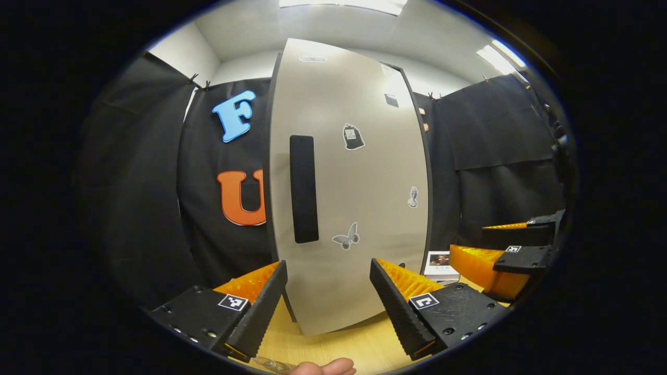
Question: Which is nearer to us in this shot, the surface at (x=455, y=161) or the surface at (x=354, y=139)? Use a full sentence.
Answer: Weighing the surface at (x=455, y=161) against the surface at (x=354, y=139) for camera distance, the nearer is the surface at (x=354, y=139).

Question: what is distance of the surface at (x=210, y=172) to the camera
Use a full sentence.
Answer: From the viewpoint of this photo, the surface at (x=210, y=172) is 636 mm away.

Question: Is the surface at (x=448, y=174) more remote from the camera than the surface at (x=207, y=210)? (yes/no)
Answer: Yes.

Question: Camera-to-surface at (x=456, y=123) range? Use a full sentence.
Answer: The surface at (x=456, y=123) appears at a camera distance of 838 mm.

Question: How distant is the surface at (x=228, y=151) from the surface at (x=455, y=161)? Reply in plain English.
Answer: Straight-line distance, the surface at (x=455, y=161) to the surface at (x=228, y=151): 1366 mm.

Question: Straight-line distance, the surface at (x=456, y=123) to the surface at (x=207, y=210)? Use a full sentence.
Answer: The surface at (x=207, y=210) lies at a distance from the surface at (x=456, y=123) of about 1611 mm.

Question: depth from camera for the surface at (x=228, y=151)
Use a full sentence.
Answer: The estimated depth of the surface at (x=228, y=151) from the camera is 669 mm.

